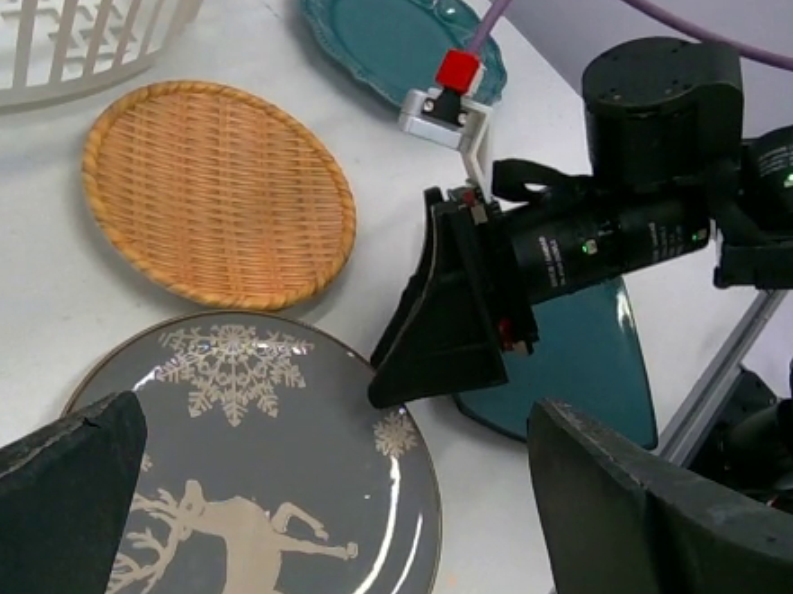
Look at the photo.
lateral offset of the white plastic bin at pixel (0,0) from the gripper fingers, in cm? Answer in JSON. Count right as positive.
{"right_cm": -17.5}
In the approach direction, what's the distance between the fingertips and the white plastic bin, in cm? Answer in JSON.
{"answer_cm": 26.9}
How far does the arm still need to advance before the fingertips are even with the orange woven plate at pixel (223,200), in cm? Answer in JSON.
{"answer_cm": 27.9}
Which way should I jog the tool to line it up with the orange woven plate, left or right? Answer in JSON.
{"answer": "left"}
